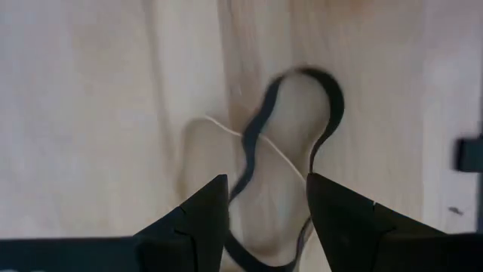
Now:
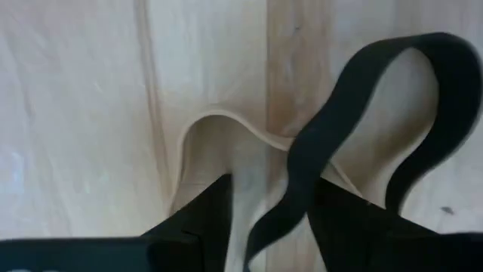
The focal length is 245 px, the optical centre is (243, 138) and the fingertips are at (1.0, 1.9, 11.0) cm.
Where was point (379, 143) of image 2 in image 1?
[301, 132]
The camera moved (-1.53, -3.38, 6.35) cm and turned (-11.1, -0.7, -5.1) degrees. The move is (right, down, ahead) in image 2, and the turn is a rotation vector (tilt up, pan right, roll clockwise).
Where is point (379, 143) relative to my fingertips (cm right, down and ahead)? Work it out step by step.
Same point in image 1: (301, 132)
Lens distortion: small
With the camera's turn undone = (301, 132) rotated by (11.1, 0.7, 5.1) degrees = (308, 89)
Parallax in x = 308 − 379 = -71 px
Pixels from centre = 308 − 243 = 65 px
Depth = (focal length × move right − pixels from centre × move ahead) ÷ parallax = (245 × (-1.53) − 65 × 6.35) ÷ (-71) = (-374.85 − 412.75) ÷ (-71) = -787.6 ÷ (-71) = 11.1 cm
Right of the camera = (x − centre x) × depth ÷ focal length = (379 − 243) × 11.1 ÷ 245 = 6.2 cm
Down from the camera = (y − centre y) × depth ÷ focal length = (143 − 138) × 11.1 ÷ 245 = 0.2 cm
Offset = (right, down, depth) − fingertips = (6.2, 0.2, 11.1) − (1.0, 1.9, 11.0) = (5.2, -1.7, 0.1) cm
Between the fingers? no
